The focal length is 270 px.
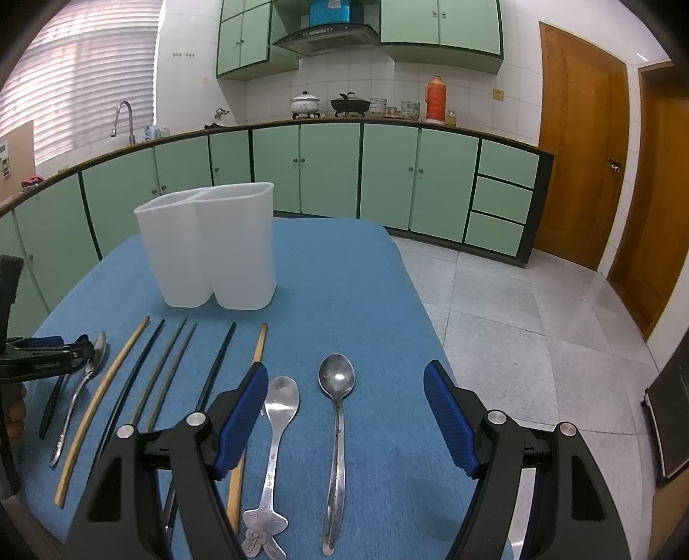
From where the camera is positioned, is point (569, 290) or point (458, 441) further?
point (569, 290)

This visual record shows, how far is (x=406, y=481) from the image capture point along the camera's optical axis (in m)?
0.129

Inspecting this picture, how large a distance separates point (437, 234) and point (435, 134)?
0.649 meters

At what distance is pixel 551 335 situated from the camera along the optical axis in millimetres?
964

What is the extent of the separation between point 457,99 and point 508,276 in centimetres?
137.9

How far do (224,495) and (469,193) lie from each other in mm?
1697

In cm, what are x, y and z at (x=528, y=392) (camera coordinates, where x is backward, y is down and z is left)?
(-72.7, 38.9, -66.1)

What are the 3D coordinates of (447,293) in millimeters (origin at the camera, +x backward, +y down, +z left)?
(-1232, 64, -496)

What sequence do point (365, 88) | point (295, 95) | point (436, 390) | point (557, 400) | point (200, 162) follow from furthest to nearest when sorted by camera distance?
point (295, 95)
point (365, 88)
point (200, 162)
point (557, 400)
point (436, 390)

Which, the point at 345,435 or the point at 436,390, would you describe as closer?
the point at 436,390

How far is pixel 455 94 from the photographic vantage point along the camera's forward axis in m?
1.559

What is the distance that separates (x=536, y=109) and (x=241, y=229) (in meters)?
2.276

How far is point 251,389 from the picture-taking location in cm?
8.5

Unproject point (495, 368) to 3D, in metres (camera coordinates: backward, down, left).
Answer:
(-0.834, 0.320, -0.556)

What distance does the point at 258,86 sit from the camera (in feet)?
6.933

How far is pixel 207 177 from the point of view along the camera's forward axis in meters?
1.593

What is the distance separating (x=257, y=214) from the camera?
226 millimetres

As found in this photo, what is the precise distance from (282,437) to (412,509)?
0.098 m

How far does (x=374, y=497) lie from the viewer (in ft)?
0.395

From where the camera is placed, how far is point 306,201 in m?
1.952

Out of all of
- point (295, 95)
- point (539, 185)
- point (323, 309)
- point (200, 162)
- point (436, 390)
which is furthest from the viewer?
point (295, 95)

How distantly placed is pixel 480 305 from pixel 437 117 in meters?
1.134

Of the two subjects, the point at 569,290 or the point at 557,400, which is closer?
the point at 557,400
